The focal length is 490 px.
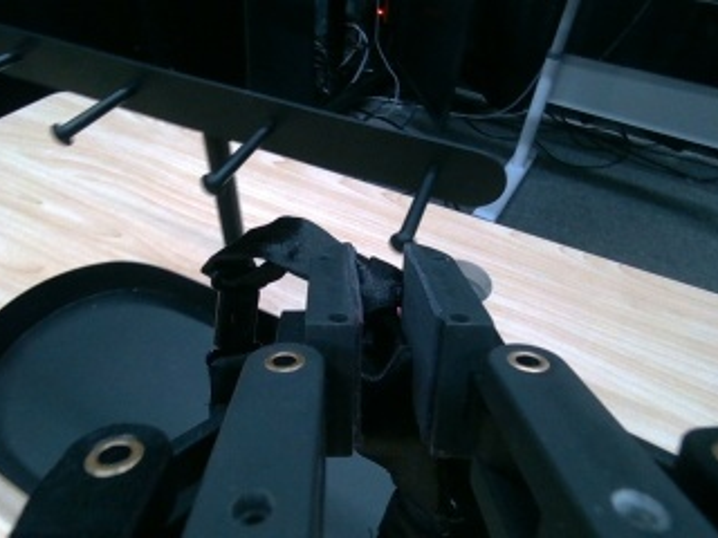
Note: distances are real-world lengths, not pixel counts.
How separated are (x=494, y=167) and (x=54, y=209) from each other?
16.37 inches

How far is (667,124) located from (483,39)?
0.74 m

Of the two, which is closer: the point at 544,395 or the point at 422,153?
the point at 544,395

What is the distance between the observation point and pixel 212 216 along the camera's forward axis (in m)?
0.43

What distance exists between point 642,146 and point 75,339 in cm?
196.5

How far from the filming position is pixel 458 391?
0.08 meters

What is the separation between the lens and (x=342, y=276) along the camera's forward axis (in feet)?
0.30

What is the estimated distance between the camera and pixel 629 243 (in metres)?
1.43

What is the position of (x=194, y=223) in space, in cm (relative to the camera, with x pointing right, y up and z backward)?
(-14.6, 4.1, -42.5)

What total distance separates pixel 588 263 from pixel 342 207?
8.48 inches

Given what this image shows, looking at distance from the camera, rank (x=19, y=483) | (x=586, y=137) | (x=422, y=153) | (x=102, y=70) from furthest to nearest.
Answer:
(x=586, y=137)
(x=19, y=483)
(x=102, y=70)
(x=422, y=153)

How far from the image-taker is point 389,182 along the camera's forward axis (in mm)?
185

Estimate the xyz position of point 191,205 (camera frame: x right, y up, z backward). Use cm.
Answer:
(-15.4, 5.9, -44.3)

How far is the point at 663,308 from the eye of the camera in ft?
1.24

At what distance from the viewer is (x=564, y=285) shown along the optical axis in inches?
15.36

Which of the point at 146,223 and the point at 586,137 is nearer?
the point at 146,223

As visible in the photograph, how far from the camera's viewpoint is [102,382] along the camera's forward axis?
0.31 meters
